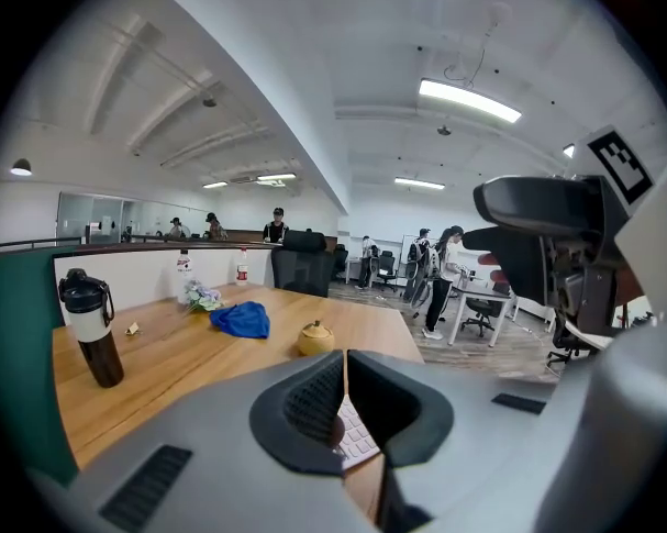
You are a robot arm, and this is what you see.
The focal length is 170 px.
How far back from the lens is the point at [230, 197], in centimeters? Somewhere near 513.7 cm.
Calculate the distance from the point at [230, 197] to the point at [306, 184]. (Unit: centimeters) Somewhere around 282.2 cm.
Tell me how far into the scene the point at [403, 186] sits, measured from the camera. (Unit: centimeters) Maybe 426.7 cm.
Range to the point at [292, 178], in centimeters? That's 442.0 cm.
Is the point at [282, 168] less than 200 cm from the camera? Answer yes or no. no
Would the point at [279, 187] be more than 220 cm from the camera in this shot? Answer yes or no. yes
